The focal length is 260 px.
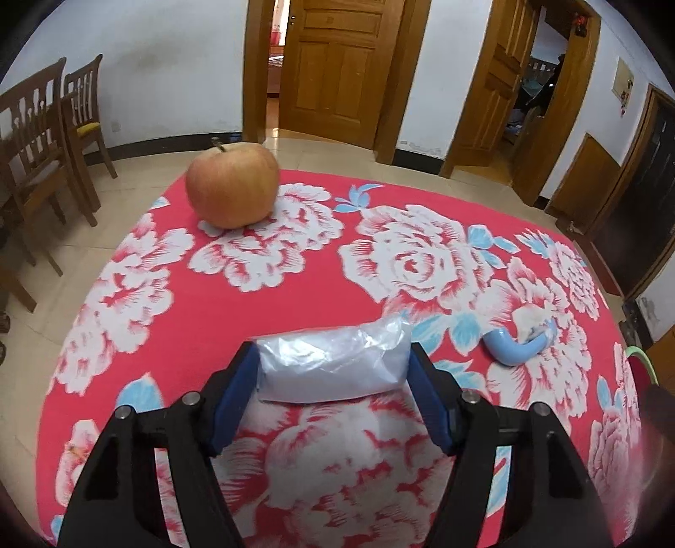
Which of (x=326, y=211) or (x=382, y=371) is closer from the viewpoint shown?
(x=382, y=371)

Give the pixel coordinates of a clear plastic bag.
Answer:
(333, 365)

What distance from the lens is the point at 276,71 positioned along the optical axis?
6.018 ft

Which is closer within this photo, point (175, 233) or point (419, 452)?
point (419, 452)

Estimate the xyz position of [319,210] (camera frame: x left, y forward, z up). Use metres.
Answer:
(0.012, 0.213, 0.057)

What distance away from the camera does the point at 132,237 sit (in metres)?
0.17

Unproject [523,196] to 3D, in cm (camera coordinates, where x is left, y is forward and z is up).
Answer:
(-163.4, 171.5, 71.0)

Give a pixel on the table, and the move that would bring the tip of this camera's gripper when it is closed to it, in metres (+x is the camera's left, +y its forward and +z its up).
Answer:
[169, 337], offset (0.093, -0.008, 0.001)

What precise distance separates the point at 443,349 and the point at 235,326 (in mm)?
122

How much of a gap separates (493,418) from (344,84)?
1.90 metres

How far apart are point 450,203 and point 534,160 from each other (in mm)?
2184

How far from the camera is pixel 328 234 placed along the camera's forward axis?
0.19m

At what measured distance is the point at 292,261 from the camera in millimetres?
172

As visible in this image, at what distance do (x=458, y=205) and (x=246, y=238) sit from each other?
22.3 cm

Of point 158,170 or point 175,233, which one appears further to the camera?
point 158,170

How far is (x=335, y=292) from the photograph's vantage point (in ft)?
0.52

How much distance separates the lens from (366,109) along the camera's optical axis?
4.829 feet

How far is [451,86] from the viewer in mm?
1102

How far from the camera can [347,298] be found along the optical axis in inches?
6.22
